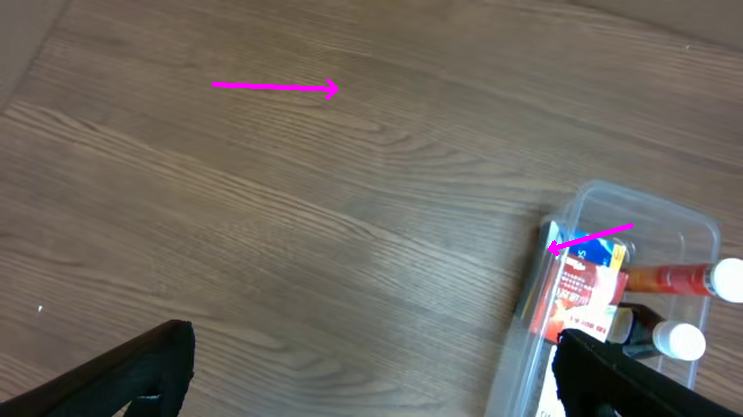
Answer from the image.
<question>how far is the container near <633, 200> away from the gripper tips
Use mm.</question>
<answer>about 355 mm</answer>
